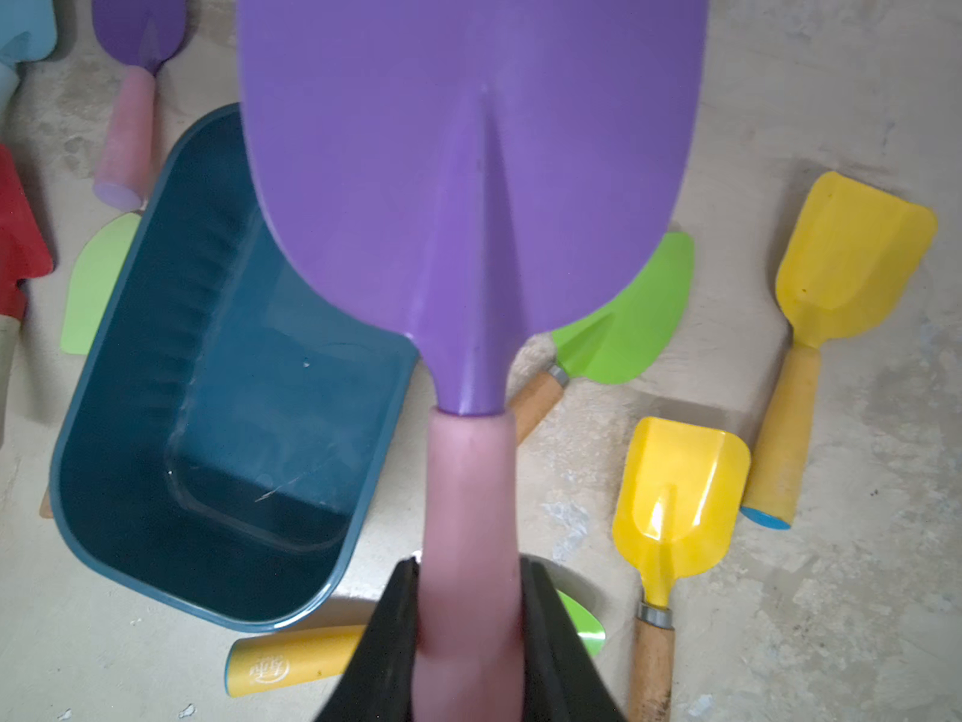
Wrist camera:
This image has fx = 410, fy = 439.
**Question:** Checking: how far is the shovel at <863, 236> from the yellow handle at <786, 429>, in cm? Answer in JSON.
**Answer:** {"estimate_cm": 13.1}

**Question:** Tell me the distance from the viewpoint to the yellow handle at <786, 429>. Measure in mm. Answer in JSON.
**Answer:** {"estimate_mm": 240}

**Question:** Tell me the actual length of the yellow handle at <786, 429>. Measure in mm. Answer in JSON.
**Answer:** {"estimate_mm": 107}

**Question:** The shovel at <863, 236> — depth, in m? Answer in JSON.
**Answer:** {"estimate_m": 0.260}

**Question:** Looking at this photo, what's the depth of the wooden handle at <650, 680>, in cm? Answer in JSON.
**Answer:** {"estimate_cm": 23.0}

